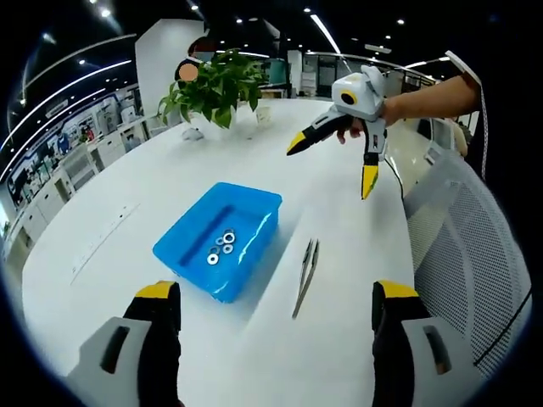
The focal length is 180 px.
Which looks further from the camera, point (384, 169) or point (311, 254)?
point (384, 169)

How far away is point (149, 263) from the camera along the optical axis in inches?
9.04

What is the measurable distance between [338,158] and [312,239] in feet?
0.992

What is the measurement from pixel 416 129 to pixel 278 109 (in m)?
4.852

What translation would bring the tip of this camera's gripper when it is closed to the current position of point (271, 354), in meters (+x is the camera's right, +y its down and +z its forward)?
(-0.007, 0.103, 0.027)

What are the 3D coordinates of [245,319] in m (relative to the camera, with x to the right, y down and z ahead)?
(-0.034, 0.135, 0.176)

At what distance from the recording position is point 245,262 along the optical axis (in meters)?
0.197

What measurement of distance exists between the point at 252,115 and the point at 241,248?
0.883m

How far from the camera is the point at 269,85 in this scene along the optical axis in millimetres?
1474

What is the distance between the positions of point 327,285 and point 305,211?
14.2cm

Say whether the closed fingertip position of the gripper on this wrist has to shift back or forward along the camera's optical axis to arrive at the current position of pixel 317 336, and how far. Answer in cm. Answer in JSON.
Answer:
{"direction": "forward", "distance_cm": 4.0}

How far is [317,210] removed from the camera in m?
0.314

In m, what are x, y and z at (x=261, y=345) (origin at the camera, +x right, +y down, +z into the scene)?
(-0.015, 0.155, 0.151)

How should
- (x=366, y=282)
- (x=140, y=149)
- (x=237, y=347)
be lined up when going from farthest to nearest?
(x=140, y=149)
(x=366, y=282)
(x=237, y=347)

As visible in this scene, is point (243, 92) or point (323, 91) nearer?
point (243, 92)

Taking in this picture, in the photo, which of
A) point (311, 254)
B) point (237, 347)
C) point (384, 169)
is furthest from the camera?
point (384, 169)

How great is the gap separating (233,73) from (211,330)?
25.29 inches

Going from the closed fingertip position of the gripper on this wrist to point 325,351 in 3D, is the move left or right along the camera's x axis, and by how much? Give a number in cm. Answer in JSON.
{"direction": "right", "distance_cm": 5.1}

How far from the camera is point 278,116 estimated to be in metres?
0.873

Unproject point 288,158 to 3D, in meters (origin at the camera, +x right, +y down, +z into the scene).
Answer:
(0.035, -0.122, 0.474)

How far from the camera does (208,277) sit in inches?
8.48

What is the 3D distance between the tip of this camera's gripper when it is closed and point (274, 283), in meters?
0.106

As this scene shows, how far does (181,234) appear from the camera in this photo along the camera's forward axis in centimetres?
23.4

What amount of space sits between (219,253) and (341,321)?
190 millimetres

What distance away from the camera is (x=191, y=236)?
0.829ft

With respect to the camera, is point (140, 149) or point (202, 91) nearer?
point (202, 91)

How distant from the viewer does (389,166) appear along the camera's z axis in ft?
1.458
